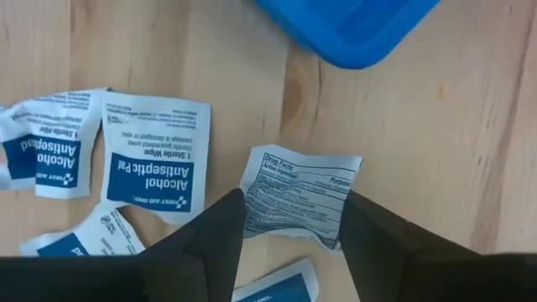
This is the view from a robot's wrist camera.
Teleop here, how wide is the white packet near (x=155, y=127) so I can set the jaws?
4.4 cm
